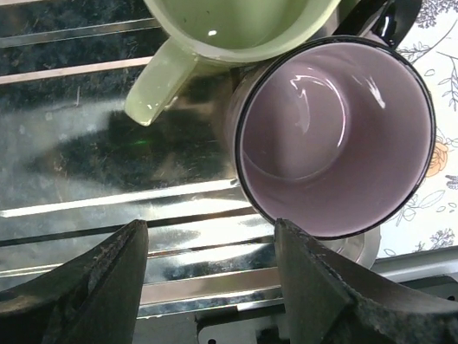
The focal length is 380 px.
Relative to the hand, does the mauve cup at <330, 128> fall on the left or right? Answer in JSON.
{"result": "right"}
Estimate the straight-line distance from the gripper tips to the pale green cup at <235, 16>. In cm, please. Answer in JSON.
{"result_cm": 14.4}
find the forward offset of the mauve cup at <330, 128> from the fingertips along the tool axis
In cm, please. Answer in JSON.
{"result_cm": 10.5}
